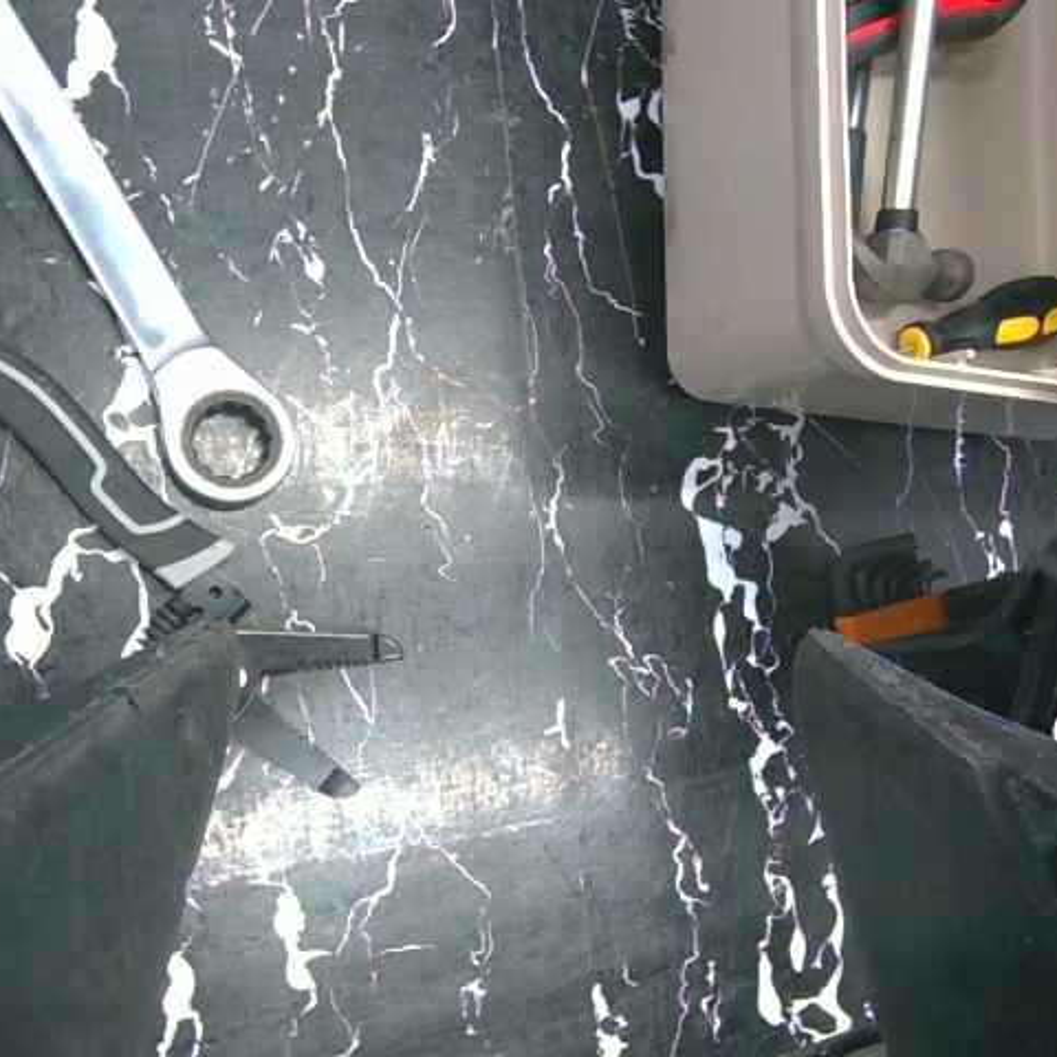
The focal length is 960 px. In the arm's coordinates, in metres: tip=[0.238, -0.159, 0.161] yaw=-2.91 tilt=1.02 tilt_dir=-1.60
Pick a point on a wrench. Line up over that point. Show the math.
Wrench: at (203, 386)
Going straight down, the gripper lands at: (327, 637)
Offset right in the picture ~ -0.038 m
Offset up in the picture ~ 0.070 m
Picture right, in the arm's axes = (cos(yaw), sin(yaw)) = (cos(-2.91), sin(-2.91)) = (-0.973, -0.230)
Picture up, in the arm's axes = (-sin(yaw), cos(yaw)) = (0.230, -0.973)
Move = offset right * picture right + offset up * picture up = -0.038 * (-0.973, -0.230) + 0.070 * (0.230, -0.973) = (0.053, -0.059) m
New position = tip + move = (0.238, -0.159) + (0.053, -0.059) = (0.291, -0.218) m
Distance to move = sqrt(0.053**2 + (-0.059)**2) = 0.079 m
Lined up before moving (within 0.02 m)? 0.079 >= 0.02, so no
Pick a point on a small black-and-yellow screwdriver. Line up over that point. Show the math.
Small black-and-yellow screwdriver: at (1027, 309)
Going straight down, the gripper lands at: (327, 637)
Offset right in the picture ~ 0.261 m
Offset up in the picture ~ 0.125 m
Picture right, in the arm's axes = (cos(yaw), sin(yaw)) = (cos(-2.91), sin(-2.91)) = (-0.973, -0.230)
Picture up, in the arm's axes = (-sin(yaw), cos(yaw)) = (0.230, -0.973)
Move = offset right * picture right + offset up * picture up = 0.261 * (-0.973, -0.230) + 0.125 * (0.230, -0.973) = (-0.225, -0.182) m
New position = tip + move = (0.238, -0.159) + (-0.225, -0.182) = (0.013, -0.341) m
Distance to move = sqrt((-0.225)**2 + (-0.182)**2) = 0.289 m
Lined up before moving (within 0.02 m)? 0.289 >= 0.02, so no
